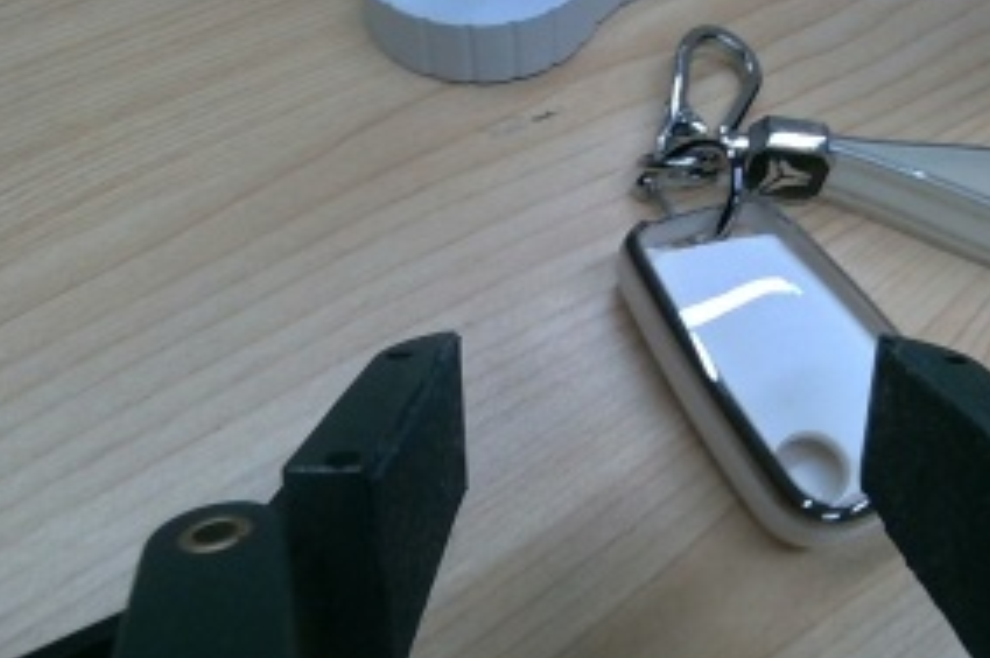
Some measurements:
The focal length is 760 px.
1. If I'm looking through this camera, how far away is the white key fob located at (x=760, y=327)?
5.4 inches
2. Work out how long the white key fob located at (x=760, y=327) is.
2.4 inches
